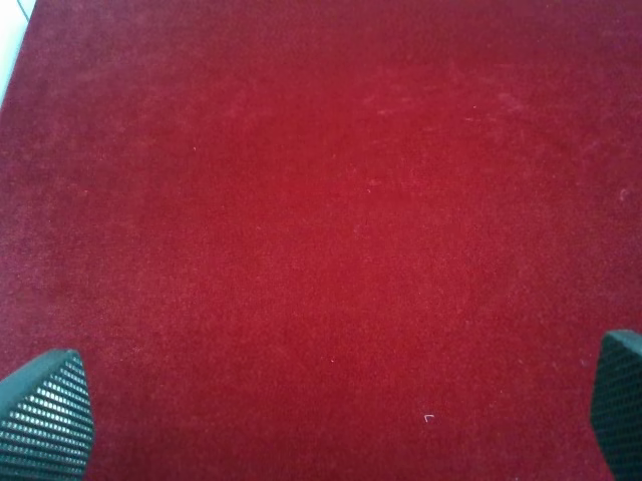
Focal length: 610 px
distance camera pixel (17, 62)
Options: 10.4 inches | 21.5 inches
21.5 inches

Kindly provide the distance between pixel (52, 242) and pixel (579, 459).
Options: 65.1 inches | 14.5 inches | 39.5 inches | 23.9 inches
14.5 inches

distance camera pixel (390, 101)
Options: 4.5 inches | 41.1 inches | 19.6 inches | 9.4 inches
19.6 inches

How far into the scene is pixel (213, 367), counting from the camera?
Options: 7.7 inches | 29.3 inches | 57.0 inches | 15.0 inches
15.0 inches

